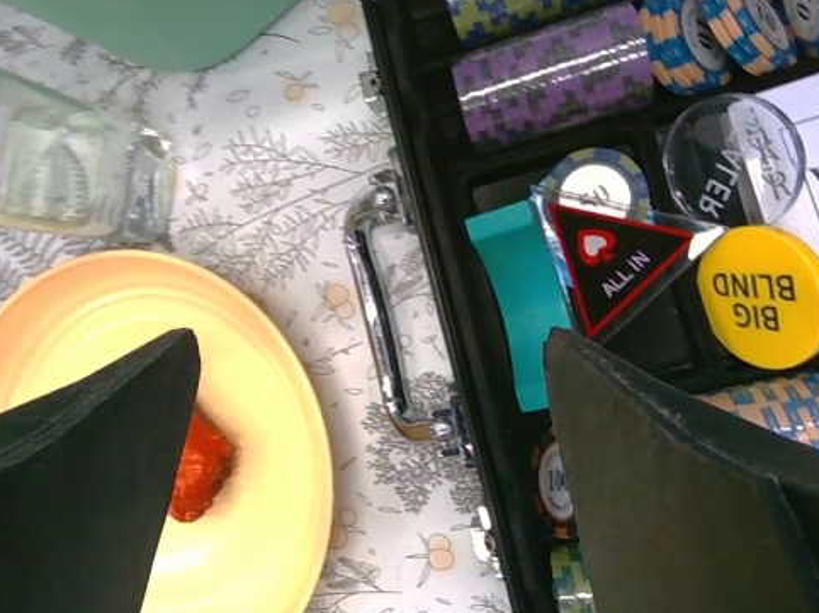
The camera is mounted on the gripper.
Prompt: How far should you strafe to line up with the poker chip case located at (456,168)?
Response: Right: 3.2 centimeters

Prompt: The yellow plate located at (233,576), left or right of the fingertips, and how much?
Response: Left: 6.3 centimeters

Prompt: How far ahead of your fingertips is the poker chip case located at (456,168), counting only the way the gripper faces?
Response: ~11.5 centimeters

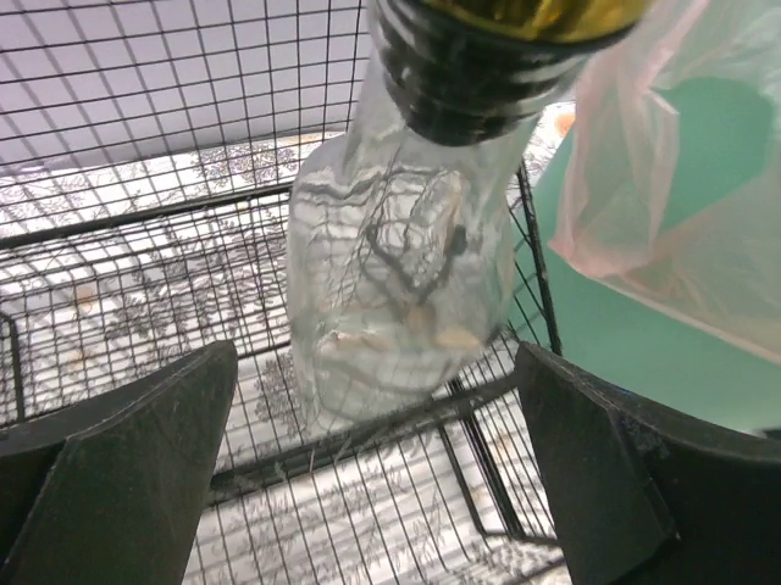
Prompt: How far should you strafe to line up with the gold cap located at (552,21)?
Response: Right: 1.9 centimeters

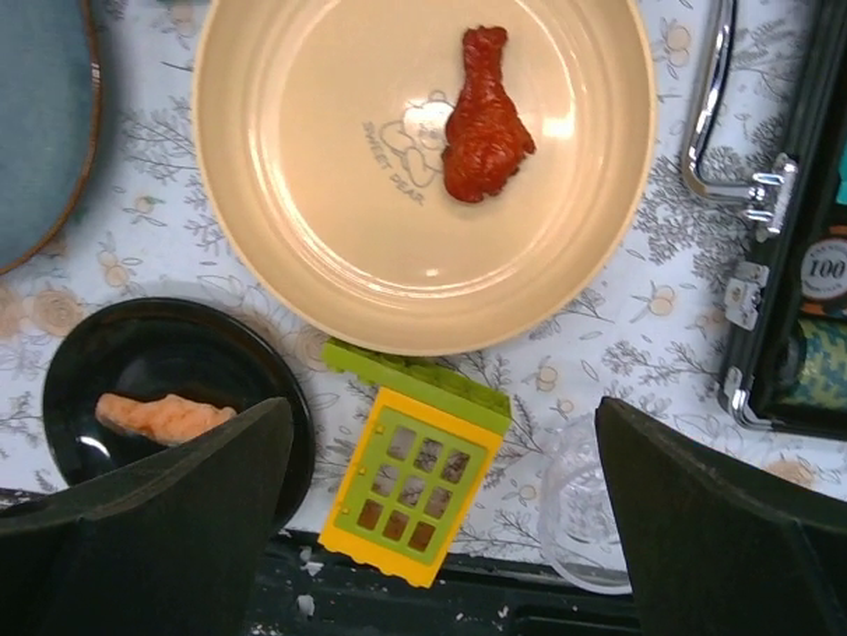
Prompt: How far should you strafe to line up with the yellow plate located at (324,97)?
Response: Left: 5.6 centimeters

